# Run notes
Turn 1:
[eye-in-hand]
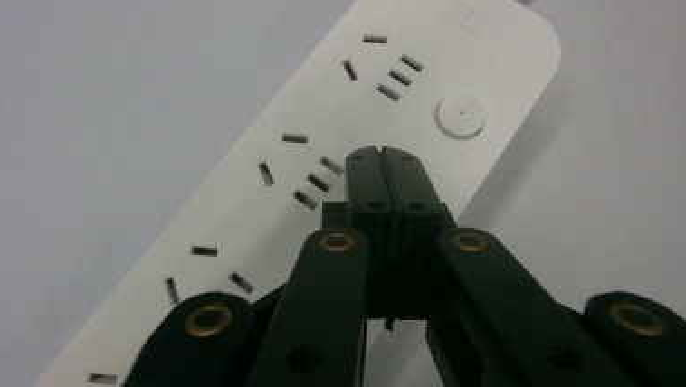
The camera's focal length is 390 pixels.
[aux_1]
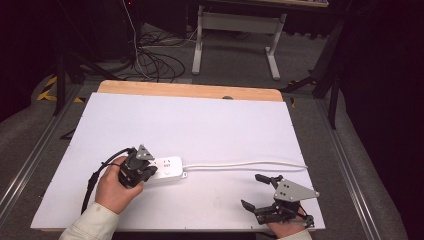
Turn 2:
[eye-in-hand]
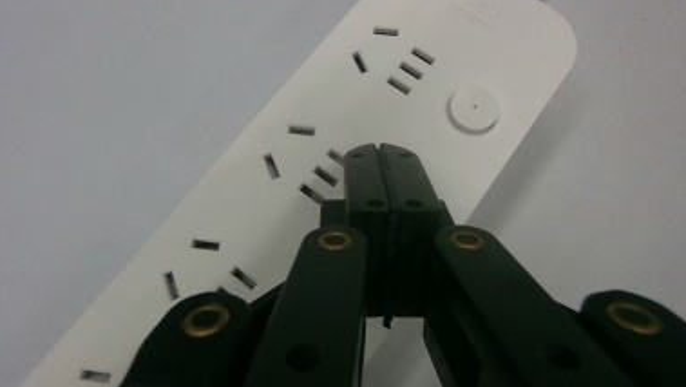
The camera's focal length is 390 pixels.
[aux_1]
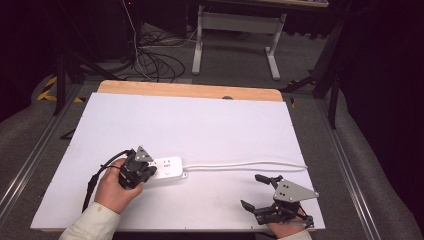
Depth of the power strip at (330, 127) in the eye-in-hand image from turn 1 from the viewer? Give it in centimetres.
11.9 centimeters
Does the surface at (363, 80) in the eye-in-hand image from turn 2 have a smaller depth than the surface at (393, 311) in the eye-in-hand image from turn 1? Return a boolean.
false
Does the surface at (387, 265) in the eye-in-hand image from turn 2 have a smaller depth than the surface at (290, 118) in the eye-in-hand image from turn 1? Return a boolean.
true
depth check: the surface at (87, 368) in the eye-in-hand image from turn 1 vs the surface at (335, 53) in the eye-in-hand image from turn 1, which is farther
the surface at (335, 53) in the eye-in-hand image from turn 1
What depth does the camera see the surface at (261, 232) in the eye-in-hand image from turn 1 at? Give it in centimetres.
11.2 centimeters
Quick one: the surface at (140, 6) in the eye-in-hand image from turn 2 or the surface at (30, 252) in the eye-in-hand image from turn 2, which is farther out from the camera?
the surface at (140, 6) in the eye-in-hand image from turn 2
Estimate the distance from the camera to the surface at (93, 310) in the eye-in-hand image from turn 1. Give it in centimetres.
13.8 centimeters
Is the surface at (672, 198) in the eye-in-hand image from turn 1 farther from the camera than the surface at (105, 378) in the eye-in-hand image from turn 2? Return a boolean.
true
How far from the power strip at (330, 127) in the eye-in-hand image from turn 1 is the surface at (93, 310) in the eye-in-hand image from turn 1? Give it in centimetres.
10.6 centimeters
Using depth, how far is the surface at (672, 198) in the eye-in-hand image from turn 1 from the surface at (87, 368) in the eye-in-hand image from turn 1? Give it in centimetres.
19.6 centimeters
